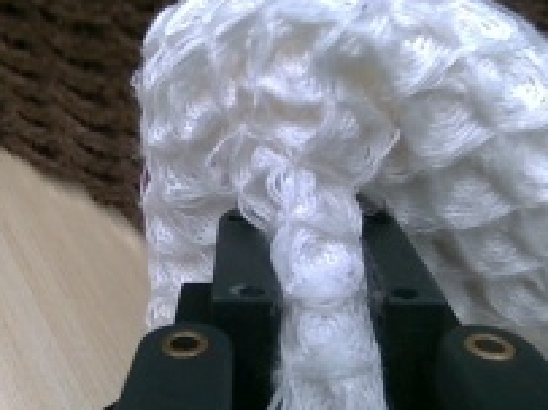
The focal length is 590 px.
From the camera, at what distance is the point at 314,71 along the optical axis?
0.083 m

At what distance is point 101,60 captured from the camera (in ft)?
0.490

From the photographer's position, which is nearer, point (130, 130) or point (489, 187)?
point (489, 187)

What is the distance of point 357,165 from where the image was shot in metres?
0.089

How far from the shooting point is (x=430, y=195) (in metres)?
0.093

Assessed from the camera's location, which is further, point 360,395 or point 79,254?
point 79,254

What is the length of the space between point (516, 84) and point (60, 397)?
0.153 meters

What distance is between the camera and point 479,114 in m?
0.081

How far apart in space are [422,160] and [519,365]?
33 millimetres

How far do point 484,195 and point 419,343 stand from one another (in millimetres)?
26

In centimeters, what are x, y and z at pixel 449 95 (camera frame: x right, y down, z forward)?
(2.4, -1.5, 8.1)

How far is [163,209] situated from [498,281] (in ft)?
0.199

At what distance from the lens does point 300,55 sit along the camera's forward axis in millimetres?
83

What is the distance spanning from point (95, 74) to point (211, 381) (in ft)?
0.372

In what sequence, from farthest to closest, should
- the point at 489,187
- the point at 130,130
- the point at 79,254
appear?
the point at 79,254 > the point at 130,130 > the point at 489,187

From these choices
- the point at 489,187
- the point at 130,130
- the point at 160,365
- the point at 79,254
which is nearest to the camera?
the point at 160,365

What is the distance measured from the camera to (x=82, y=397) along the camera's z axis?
17.3cm

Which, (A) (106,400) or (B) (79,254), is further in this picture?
(B) (79,254)

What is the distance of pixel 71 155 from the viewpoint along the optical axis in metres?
0.192

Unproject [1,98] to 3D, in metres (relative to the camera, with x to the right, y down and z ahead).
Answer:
(-0.093, -0.036, 0.194)

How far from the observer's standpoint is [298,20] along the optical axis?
81 millimetres

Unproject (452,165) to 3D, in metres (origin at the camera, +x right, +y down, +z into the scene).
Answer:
(0.026, -0.006, 0.088)

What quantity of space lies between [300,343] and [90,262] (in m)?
0.141
